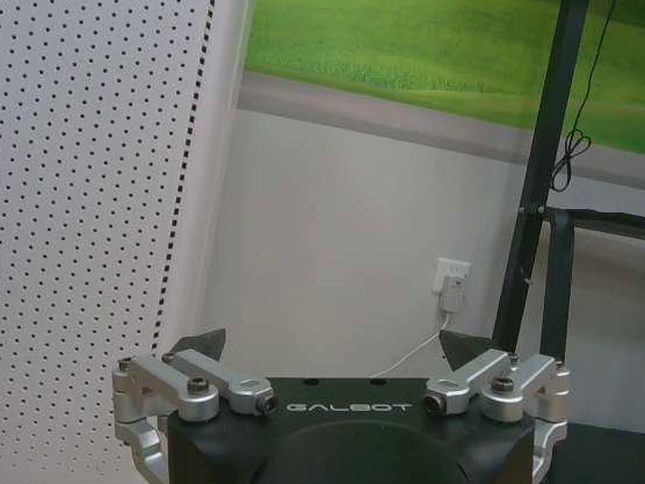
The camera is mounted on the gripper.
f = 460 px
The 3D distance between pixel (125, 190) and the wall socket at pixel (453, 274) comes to 79.3 centimeters.
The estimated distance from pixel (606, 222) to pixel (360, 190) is 49.0 centimeters.
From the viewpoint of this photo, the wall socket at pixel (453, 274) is 108.4 centimeters away.
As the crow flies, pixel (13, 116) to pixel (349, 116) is 68.6 centimeters.
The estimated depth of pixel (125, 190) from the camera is 51.5 centimeters.
